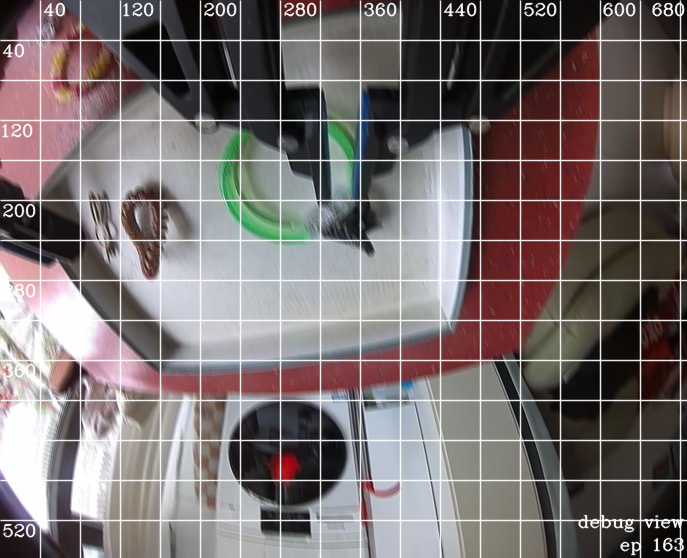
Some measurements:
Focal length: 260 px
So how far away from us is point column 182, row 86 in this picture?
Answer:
about 50 mm
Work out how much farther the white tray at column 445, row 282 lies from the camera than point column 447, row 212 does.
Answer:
about 33 mm
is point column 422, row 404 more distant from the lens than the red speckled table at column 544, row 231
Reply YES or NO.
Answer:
YES
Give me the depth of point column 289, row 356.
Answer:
about 208 mm
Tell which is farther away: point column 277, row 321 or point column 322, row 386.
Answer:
point column 322, row 386
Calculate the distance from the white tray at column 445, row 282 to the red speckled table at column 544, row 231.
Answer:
about 113 mm
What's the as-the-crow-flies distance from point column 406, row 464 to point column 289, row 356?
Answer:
about 968 mm
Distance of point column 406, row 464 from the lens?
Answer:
about 795 mm
